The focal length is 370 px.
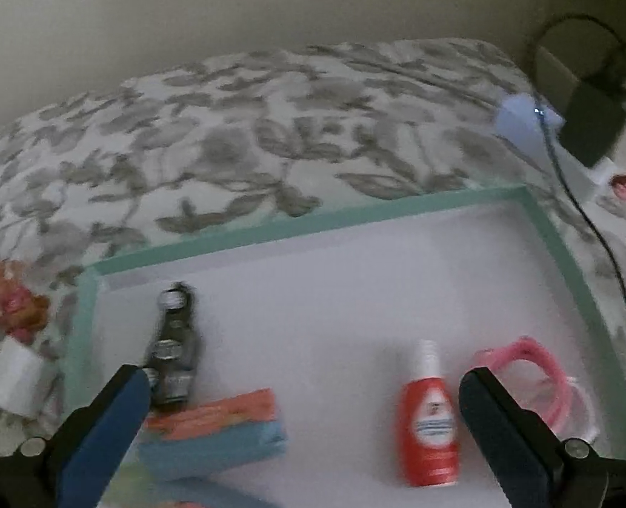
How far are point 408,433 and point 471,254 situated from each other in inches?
4.75

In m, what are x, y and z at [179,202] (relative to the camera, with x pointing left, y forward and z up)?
(0.099, 0.263, 0.038)

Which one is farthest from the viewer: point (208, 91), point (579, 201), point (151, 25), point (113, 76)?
point (113, 76)

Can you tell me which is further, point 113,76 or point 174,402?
point 113,76

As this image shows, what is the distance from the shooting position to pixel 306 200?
26.0 cm

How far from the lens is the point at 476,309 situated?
0.660ft

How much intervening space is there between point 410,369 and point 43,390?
22.2cm

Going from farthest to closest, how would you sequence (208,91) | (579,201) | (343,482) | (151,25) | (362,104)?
(151,25)
(208,91)
(362,104)
(579,201)
(343,482)

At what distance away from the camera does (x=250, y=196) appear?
0.265 metres

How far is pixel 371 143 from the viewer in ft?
0.945

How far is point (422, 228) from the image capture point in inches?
9.13

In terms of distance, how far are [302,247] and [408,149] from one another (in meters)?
0.128

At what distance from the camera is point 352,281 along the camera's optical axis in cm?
21.7

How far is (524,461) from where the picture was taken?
6.4cm

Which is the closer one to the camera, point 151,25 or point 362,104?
point 362,104

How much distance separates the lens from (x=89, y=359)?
183mm

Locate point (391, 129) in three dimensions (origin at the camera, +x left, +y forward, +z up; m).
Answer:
(-0.066, 0.295, 0.103)

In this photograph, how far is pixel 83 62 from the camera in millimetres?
407

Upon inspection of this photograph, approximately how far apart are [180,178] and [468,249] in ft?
0.722

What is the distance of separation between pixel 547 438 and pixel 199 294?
198mm

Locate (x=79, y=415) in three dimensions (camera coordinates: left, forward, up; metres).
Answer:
(0.056, 0.071, -0.039)

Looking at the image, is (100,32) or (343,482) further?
(100,32)

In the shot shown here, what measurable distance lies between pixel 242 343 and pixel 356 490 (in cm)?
10.0
